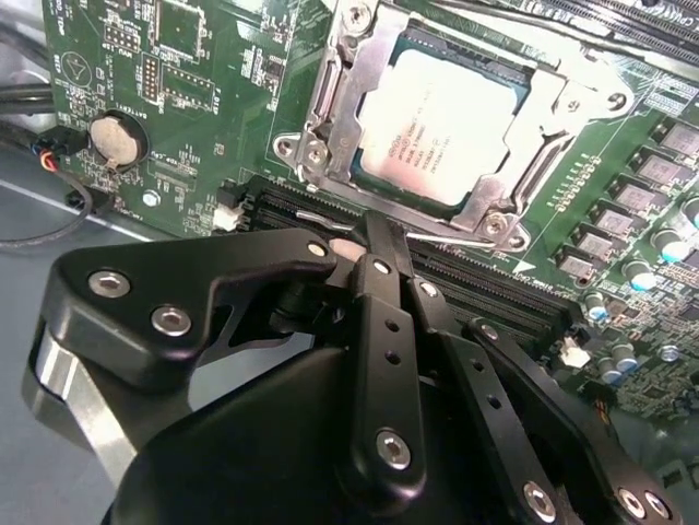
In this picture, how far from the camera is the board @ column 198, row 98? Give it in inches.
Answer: 6.3
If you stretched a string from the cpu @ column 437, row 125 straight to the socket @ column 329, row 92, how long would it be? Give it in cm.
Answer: 3.7
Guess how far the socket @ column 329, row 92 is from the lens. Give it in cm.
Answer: 14.3
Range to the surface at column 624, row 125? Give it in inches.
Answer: 5.3
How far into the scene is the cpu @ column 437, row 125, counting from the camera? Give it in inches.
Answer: 5.5
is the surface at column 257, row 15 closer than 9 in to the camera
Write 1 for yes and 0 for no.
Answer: 1
